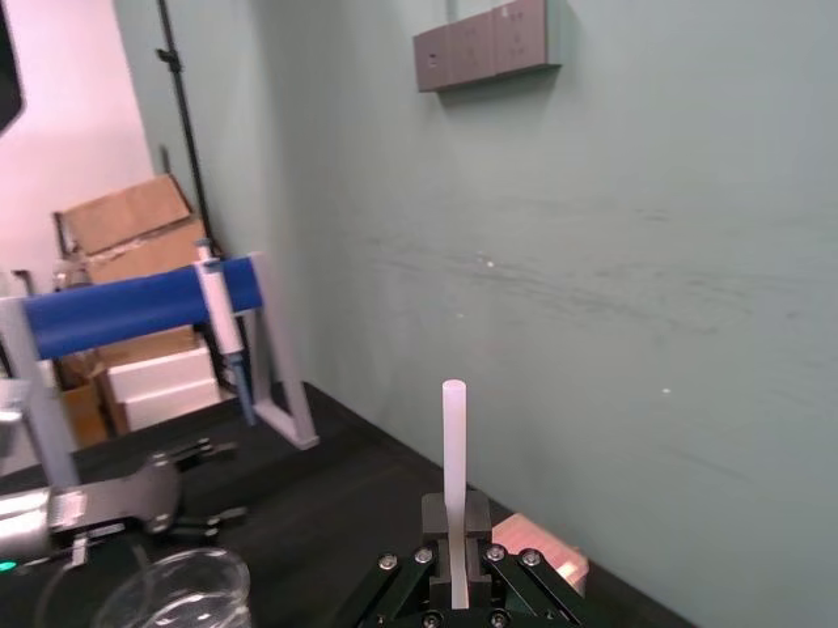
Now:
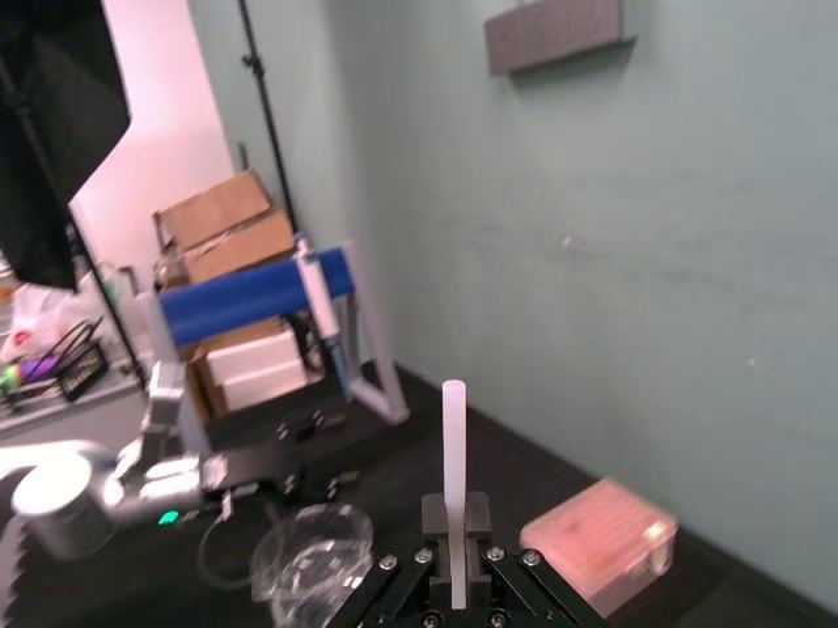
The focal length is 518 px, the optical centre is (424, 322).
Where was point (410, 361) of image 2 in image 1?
[325, 383]
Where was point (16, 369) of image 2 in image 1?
out of view
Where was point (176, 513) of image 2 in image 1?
[13, 559]
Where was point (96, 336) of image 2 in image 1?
out of view
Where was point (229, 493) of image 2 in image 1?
[84, 536]
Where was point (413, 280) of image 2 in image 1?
[335, 298]
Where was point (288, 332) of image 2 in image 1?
[203, 349]
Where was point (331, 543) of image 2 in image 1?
[199, 596]
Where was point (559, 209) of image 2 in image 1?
[483, 232]
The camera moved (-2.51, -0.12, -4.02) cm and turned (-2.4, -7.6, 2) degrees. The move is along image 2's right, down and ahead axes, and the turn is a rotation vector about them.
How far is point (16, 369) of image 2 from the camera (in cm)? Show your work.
Same point in image 1: out of view, so can't triangulate
Depth ≈ 126.5 cm
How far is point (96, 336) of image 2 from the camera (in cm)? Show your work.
Same point in image 1: out of view, so can't triangulate
Depth ≈ 135.1 cm
